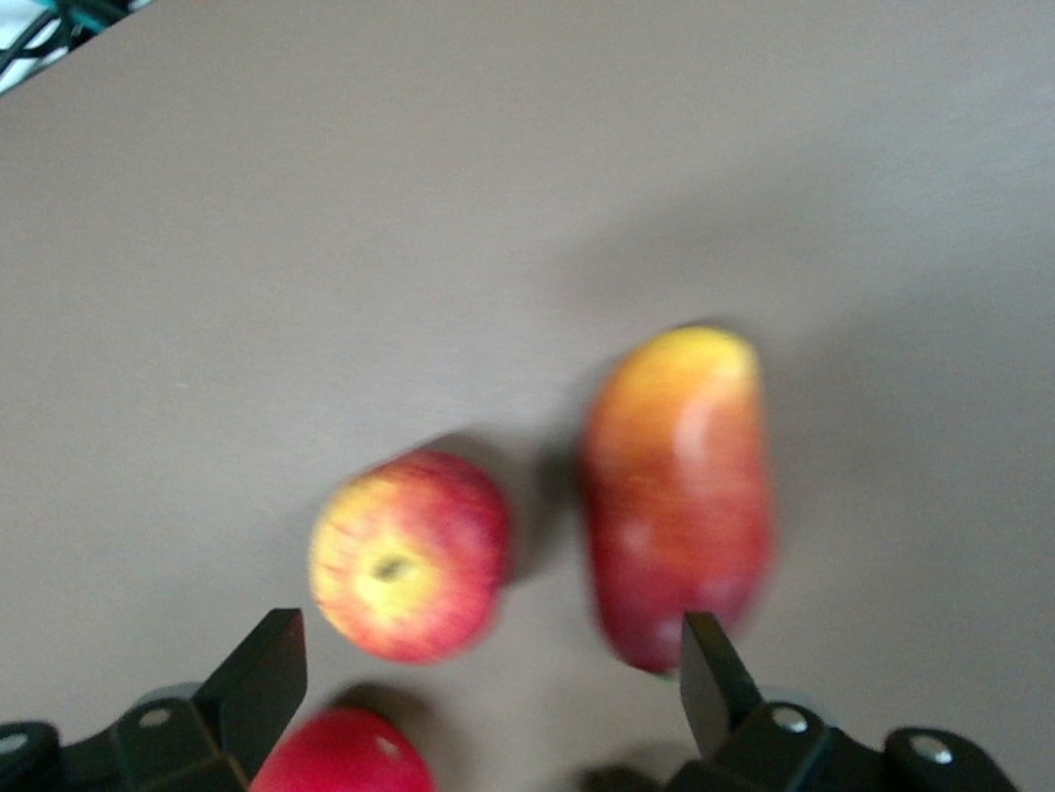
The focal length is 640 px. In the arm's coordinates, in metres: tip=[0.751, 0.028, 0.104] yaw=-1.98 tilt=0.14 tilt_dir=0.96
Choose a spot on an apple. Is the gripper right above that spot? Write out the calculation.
Apple: pixel (407, 561)
Going straight down, the gripper lands at: (541, 537)
Offset right in the picture: about -0.036 m
Offset up in the picture: about 0.008 m (measured in the arm's xy plane; from this camera angle, the point appears below the landing spot)
Picture right, in the arm's axes = (cos(yaw), sin(yaw)) = (cos(-1.98), sin(-1.98)) = (-0.398, -0.917)
Picture up, in the arm's axes = (-sin(yaw), cos(yaw)) = (0.917, -0.398)
Move = offset right * picture right + offset up * picture up = -0.036 * (-0.398, -0.917) + 0.008 * (0.917, -0.398) = (0.022, 0.030) m
Target = tip + move = (0.751, 0.028) + (0.022, 0.030) = (0.773, 0.058) m
Length of the move = sqrt(0.022^2 + 0.030^2) = 0.037 m
Lined up (within 0.02 m)? 0.037 >= 0.02, so no
